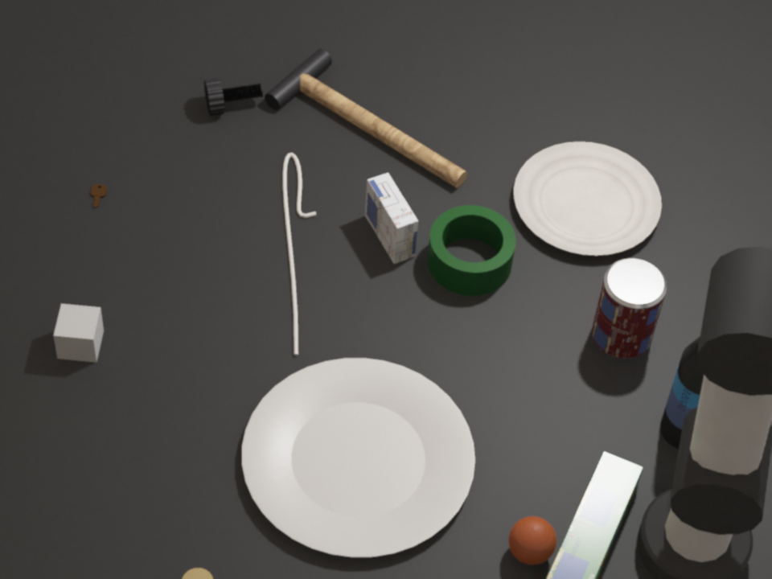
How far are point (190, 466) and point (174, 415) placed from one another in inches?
2.88

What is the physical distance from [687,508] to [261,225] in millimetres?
694

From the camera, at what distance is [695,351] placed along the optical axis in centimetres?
194.5

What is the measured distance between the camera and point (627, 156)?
2314 millimetres

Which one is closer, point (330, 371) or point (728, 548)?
point (728, 548)

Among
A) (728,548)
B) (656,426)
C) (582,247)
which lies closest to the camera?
(728,548)

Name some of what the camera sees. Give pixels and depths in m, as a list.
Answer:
- bolt [227,95]: 2.330 m

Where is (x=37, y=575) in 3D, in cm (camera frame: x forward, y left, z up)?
(192.3, 38.0, -31.2)

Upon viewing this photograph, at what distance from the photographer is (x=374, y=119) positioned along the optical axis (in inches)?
91.36

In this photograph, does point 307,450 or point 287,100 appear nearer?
point 307,450

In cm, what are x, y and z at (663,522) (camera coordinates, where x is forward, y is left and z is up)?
(196.2, -30.9, -25.9)

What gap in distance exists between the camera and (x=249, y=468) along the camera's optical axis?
2002mm

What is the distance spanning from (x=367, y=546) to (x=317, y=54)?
747 mm

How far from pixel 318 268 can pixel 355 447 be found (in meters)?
0.27

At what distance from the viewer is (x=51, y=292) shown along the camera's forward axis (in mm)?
2156

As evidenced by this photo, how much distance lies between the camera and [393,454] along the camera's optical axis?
2.03m

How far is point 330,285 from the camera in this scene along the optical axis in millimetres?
2183

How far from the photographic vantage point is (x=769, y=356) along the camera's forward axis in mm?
1601
